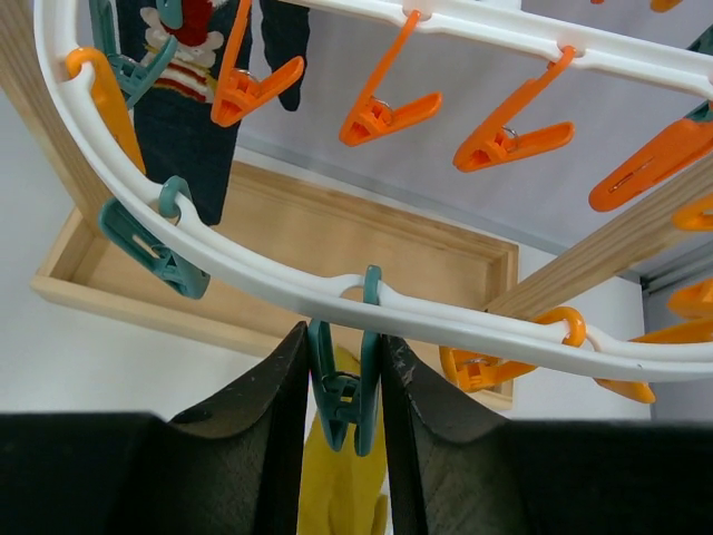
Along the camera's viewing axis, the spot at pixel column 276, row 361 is 4.2 in out.
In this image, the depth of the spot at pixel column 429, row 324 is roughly 4.3 in.
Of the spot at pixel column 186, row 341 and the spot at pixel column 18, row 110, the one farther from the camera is the spot at pixel column 186, row 341.
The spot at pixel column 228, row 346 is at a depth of 20.5 in.
